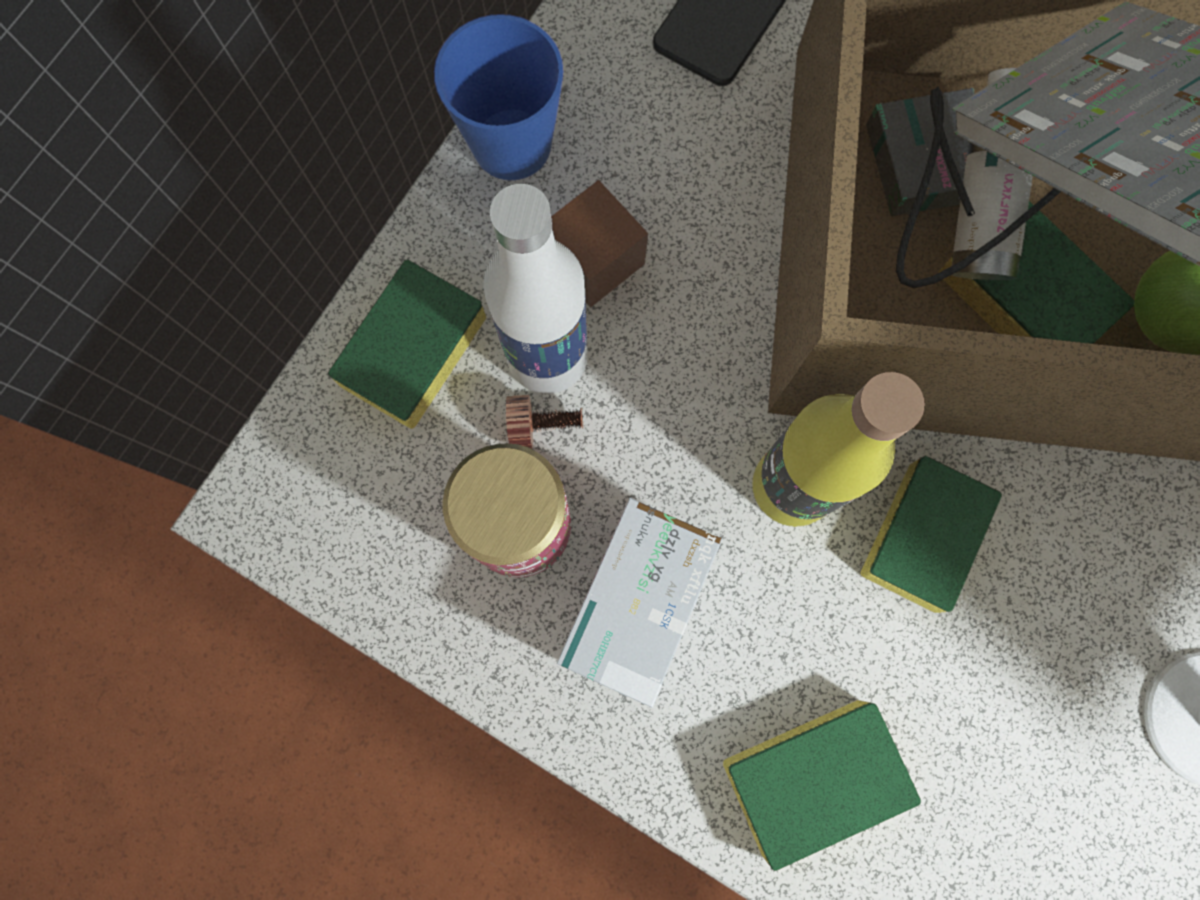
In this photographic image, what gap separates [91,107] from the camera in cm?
69.2

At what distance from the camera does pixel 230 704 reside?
1538 millimetres

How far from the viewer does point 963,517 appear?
0.628 metres

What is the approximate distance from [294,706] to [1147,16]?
1.462 m

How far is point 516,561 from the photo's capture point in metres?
0.546

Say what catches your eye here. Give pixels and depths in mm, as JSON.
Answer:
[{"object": "bolt", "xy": [533, 422], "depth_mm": 648}, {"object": "sponge", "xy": [1047, 291], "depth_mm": 653}]

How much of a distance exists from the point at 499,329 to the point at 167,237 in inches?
17.78

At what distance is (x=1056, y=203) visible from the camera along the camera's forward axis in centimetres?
70.5

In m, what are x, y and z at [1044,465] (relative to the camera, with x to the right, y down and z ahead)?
(0.321, 0.011, 0.666)

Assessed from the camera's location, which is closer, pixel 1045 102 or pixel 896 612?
pixel 1045 102

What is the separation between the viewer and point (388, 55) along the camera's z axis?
1.019 m

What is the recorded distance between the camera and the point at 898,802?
1.920ft

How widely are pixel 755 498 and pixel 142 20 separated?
579 mm

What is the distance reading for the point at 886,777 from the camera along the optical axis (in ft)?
1.930

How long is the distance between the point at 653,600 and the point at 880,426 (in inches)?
7.90

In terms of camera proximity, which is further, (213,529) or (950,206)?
(950,206)

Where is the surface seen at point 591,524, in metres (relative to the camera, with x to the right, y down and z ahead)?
(-0.006, 0.053, 0.658)

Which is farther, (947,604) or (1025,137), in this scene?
(947,604)
